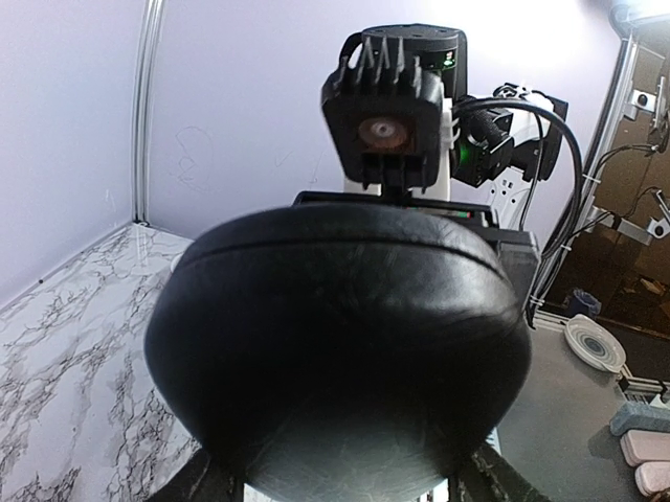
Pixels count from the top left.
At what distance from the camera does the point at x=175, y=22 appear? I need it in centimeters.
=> 62.6cm
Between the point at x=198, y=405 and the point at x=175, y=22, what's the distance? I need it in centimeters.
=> 87.9cm
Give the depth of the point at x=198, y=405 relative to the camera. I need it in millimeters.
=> 56mm
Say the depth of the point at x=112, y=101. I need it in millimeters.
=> 617mm
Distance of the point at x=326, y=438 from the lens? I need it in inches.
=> 2.3in
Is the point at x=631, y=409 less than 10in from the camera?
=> nope
